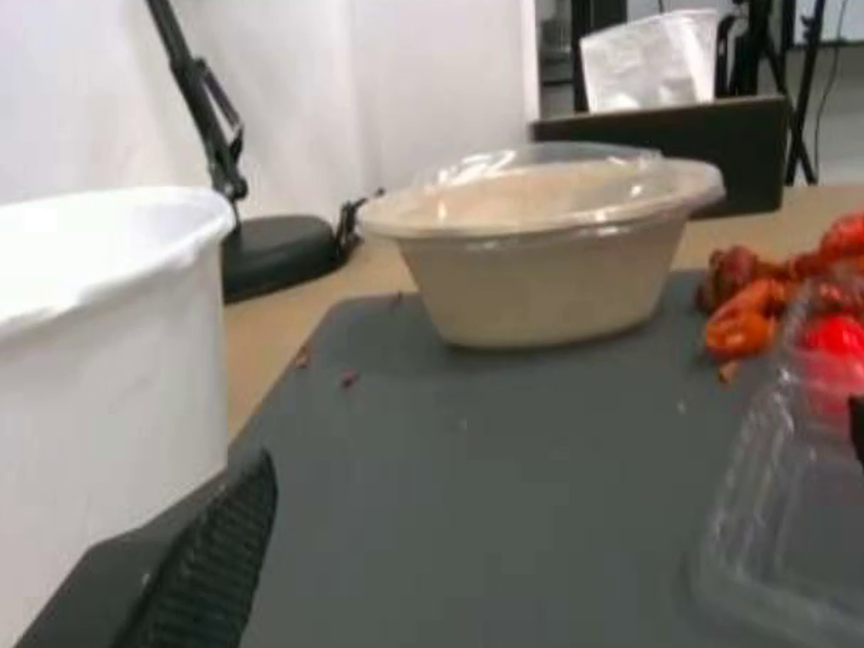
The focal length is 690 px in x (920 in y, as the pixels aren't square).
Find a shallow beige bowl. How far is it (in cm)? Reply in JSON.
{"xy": [544, 252], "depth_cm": 34.7}
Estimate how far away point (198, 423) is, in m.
0.254
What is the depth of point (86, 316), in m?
0.194
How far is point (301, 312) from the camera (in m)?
0.508
